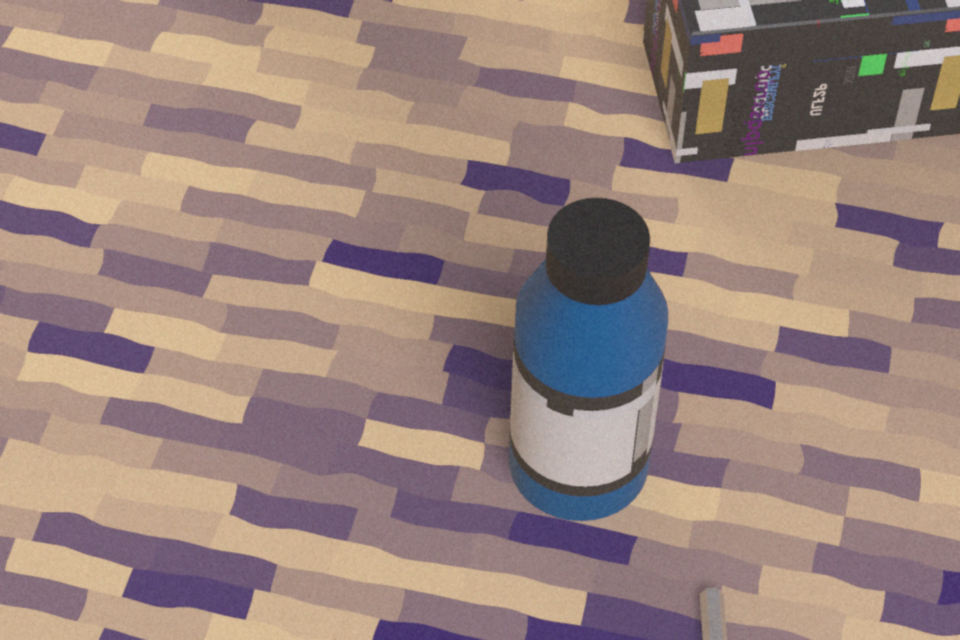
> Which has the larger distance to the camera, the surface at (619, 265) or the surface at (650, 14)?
The surface at (650, 14)
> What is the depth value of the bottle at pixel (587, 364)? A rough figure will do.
~65 centimetres
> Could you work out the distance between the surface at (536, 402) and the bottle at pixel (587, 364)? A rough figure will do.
~3 centimetres
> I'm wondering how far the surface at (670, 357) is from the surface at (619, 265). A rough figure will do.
~13 centimetres
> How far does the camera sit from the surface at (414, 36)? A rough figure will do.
~84 centimetres
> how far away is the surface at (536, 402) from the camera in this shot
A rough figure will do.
~67 centimetres
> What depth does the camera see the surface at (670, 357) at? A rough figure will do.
~75 centimetres
